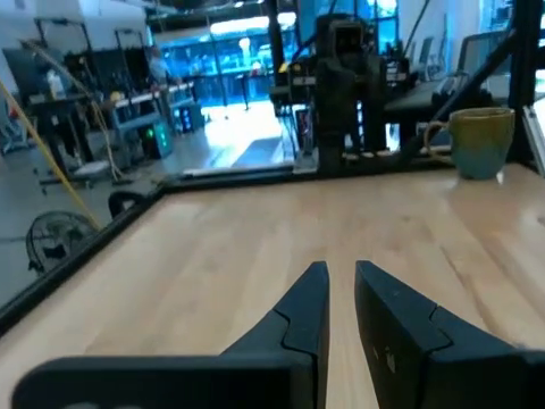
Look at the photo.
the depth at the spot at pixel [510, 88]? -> The camera is 64 cm from the spot at pixel [510, 88].
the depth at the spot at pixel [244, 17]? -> The camera is 453 cm from the spot at pixel [244, 17].
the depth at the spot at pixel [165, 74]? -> The camera is 482 cm from the spot at pixel [165, 74].
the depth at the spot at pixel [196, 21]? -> The camera is 467 cm from the spot at pixel [196, 21].
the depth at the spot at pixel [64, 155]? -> The camera is 449 cm from the spot at pixel [64, 155].
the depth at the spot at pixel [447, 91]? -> The camera is 102 cm from the spot at pixel [447, 91].
